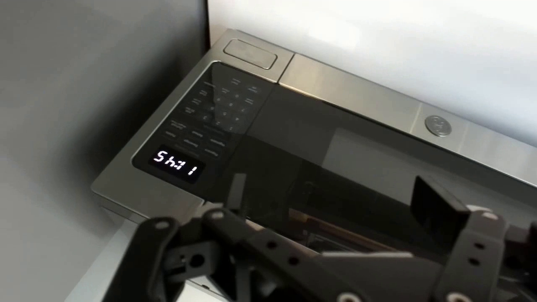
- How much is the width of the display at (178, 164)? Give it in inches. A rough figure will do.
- Approximately 1 in.
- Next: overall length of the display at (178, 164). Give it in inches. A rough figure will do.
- Approximately 2 in.
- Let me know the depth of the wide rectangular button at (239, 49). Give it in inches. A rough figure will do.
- Approximately 16 in.
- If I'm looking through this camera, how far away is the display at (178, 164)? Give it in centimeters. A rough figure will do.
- Approximately 30 cm.
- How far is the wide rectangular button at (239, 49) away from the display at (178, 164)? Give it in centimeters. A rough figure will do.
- Approximately 18 cm.
